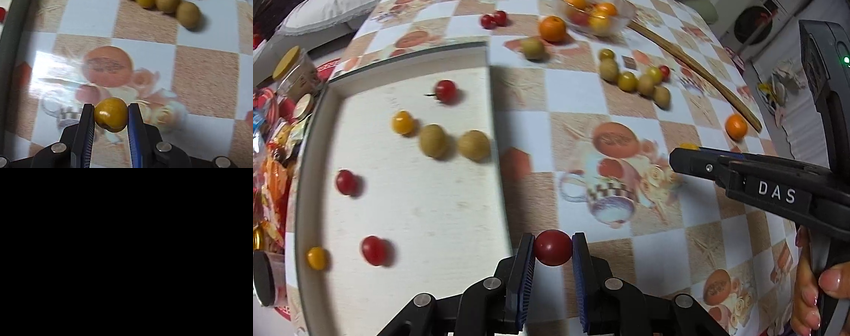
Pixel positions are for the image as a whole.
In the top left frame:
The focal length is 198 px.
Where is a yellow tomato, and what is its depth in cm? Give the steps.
Pixel: (110, 114)
Edges: (110, 97), (110, 132)
Size in the image = 132 - 97 = 35 px
Physical size ≈ 2.1 cm
Depth = focal length × physical size / size in the image = 198 × 2.1 / 35 = 11.9 cm
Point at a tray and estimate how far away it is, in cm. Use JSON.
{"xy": [8, 41], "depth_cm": 21.3}
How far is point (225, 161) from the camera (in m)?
0.07
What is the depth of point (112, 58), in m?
0.19
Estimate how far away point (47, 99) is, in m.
0.20
